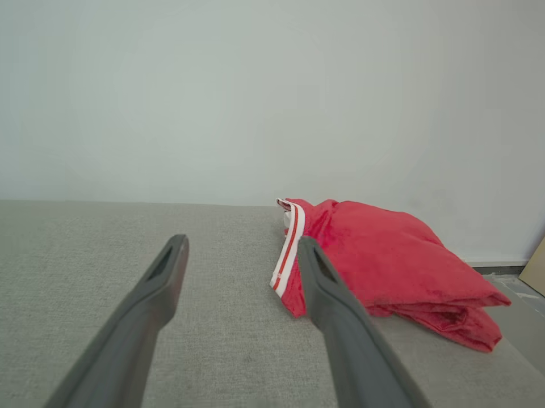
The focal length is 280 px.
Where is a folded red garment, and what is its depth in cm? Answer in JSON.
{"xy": [389, 267], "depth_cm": 26.7}
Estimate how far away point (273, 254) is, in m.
0.352
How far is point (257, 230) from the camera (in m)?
0.400
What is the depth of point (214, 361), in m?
0.223
